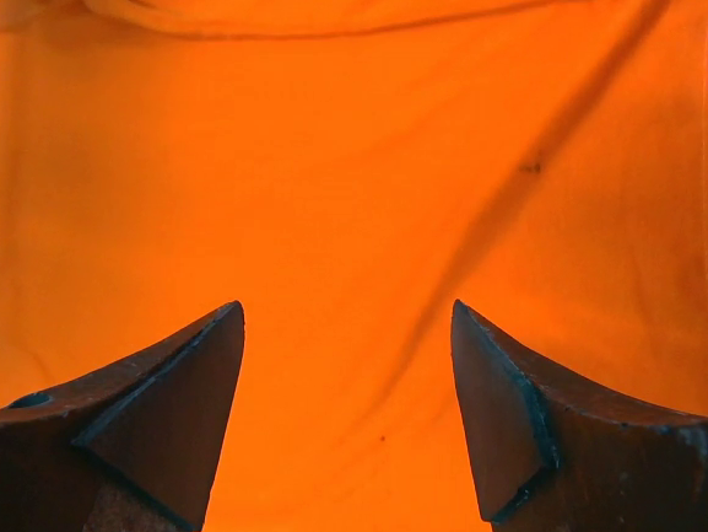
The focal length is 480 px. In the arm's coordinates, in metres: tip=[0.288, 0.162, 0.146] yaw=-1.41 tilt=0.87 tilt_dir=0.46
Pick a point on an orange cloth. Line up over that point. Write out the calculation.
Orange cloth: at (345, 148)
Spot straight below the gripper: (432, 276)
Gap right in the picture ≈ -0.052 m
Gap up in the picture ≈ 0.074 m
Picture right, in the arm's axes = (cos(yaw), sin(yaw)) = (cos(-1.41), sin(-1.41)) = (0.160, -0.987)
Picture up, in the arm's axes = (-sin(yaw), cos(yaw)) = (0.987, 0.160)
Move = gap right × picture right + gap up × picture up = -0.052 × (0.160, -0.987) + 0.074 × (0.987, 0.160) = (0.065, 0.063) m
New position = tip + move = (0.288, 0.162) + (0.065, 0.063) = (0.353, 0.225) m
Length of the move = √(0.065² + 0.063²) = 0.091 m
Lined up before the move (within 0.02 m)? 0.091 ≥ 0.02, so no
